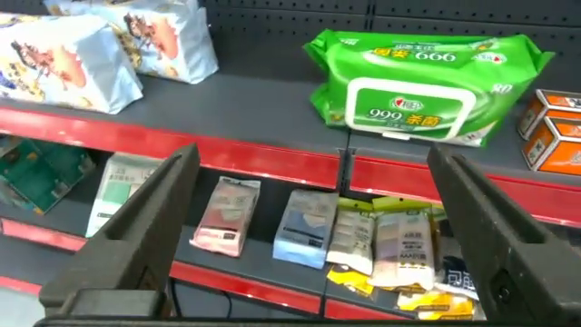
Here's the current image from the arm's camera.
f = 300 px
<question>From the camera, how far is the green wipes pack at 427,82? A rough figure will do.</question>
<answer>The green wipes pack at 427,82 sits about 27 centimetres away.</answer>
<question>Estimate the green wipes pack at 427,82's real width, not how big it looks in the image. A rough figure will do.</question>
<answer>The green wipes pack at 427,82: about 11 centimetres.</answer>
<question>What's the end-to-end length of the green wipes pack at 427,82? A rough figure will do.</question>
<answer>About 20 centimetres, I think.</answer>
